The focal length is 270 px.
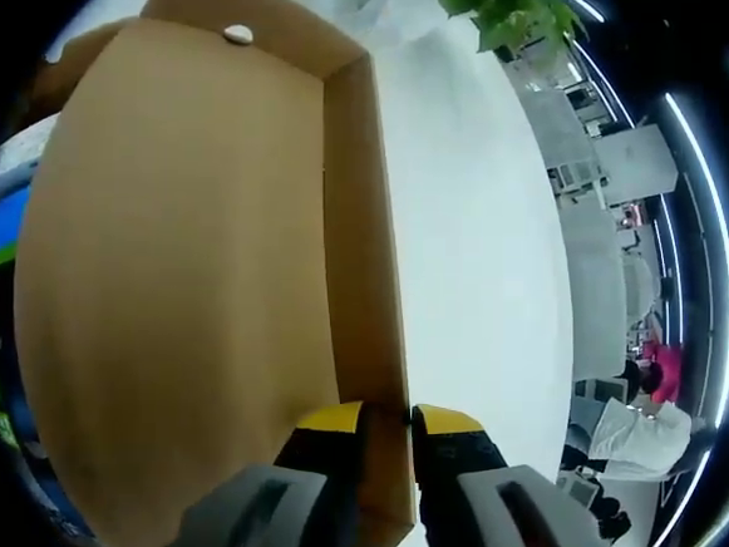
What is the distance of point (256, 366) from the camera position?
12.0cm

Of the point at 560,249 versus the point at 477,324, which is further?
the point at 560,249

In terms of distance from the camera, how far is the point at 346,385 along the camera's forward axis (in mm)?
133

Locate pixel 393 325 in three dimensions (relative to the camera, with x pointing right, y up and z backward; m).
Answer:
(0.013, -0.024, -0.121)

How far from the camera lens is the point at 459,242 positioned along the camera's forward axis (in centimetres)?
27.1

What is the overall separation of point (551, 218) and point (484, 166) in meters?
0.279

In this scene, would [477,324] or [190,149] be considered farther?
[477,324]

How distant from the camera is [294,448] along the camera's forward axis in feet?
0.227

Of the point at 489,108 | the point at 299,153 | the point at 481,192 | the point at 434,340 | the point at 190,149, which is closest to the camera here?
the point at 190,149

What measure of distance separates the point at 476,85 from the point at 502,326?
466 mm

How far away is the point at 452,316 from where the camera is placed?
0.248 m

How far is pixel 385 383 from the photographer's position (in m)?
0.119

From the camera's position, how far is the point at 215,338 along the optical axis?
0.111 m

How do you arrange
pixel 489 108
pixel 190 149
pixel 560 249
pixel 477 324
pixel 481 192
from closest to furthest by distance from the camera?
1. pixel 190 149
2. pixel 477 324
3. pixel 481 192
4. pixel 489 108
5. pixel 560 249

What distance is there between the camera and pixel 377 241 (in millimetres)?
132

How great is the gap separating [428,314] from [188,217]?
201 mm

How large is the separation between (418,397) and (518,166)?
452 mm

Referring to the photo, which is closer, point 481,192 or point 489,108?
point 481,192

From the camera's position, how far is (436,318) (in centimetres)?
23.7

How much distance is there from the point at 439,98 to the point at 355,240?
1.021ft

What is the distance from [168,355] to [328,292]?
0.093 metres

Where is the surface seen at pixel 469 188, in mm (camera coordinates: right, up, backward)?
(130, 107, -301)

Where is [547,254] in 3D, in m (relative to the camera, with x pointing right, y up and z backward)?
(0.352, 0.043, -0.424)
